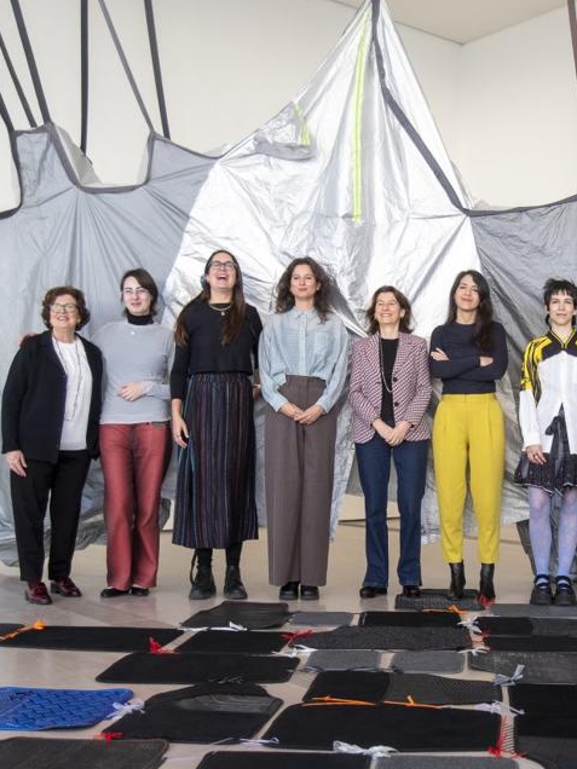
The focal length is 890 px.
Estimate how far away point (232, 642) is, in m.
3.02
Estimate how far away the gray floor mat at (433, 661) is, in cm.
277.5
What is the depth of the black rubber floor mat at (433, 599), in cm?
372.9
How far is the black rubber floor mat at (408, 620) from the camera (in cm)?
340.4
